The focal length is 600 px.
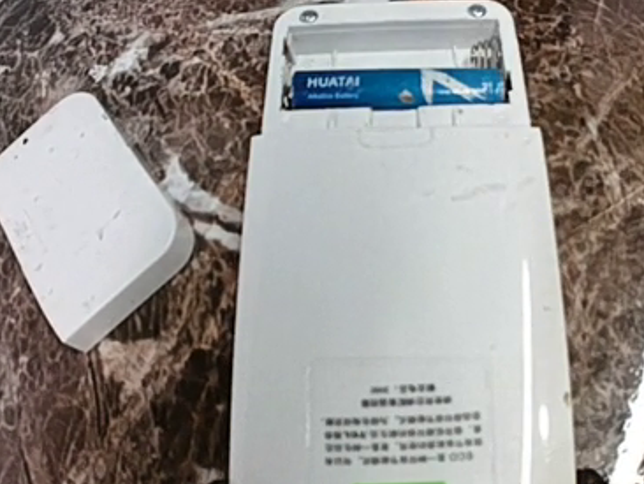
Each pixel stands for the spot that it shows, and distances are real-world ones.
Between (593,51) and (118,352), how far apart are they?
0.126 metres

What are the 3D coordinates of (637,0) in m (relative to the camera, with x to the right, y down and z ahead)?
(0.079, -0.060, 0.128)

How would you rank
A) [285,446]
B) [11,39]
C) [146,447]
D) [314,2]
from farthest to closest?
[11,39]
[314,2]
[146,447]
[285,446]

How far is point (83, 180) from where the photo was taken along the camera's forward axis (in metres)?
0.127

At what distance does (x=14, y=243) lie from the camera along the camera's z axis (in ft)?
0.412

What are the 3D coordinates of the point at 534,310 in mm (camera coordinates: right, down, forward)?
(34, 11, 92)

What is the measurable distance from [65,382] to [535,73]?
0.412ft

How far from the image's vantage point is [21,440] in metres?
0.120

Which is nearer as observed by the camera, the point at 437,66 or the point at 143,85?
the point at 437,66

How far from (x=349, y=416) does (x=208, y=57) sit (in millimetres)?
97

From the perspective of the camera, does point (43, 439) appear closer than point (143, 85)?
Yes

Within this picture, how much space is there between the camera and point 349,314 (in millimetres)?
97

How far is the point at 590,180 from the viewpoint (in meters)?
0.116

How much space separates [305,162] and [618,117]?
70 mm

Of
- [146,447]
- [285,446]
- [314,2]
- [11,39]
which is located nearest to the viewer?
[285,446]

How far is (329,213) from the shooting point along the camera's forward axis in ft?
0.339

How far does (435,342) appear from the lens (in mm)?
93

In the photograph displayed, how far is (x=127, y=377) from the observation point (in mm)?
121

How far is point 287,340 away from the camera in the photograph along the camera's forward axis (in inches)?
3.81

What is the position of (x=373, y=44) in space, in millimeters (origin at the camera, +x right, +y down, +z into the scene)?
(11, -41, 122)

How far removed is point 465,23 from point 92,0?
11.4 centimetres

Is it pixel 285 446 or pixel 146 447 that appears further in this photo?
pixel 146 447

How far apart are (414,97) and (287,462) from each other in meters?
0.069
